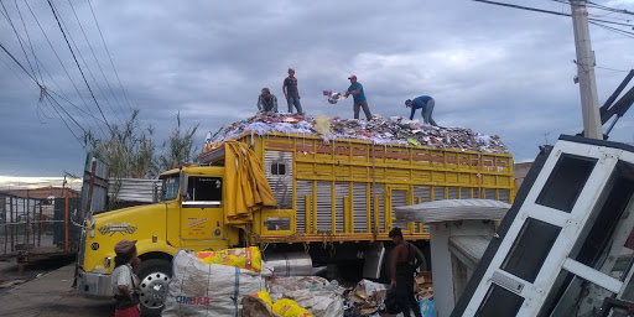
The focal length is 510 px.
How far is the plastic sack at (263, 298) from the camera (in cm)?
659.2
